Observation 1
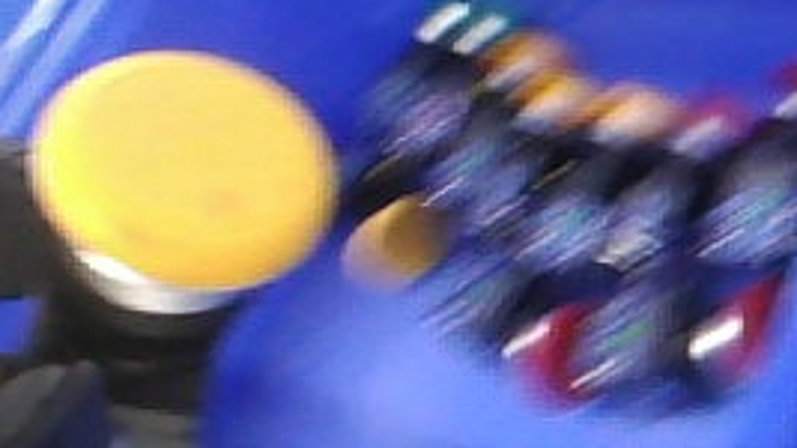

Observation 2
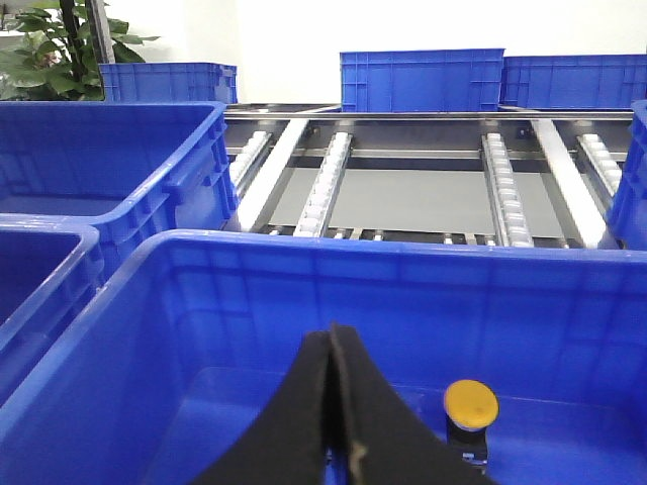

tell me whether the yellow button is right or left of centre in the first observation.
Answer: Left.
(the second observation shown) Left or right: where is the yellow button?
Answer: Right.
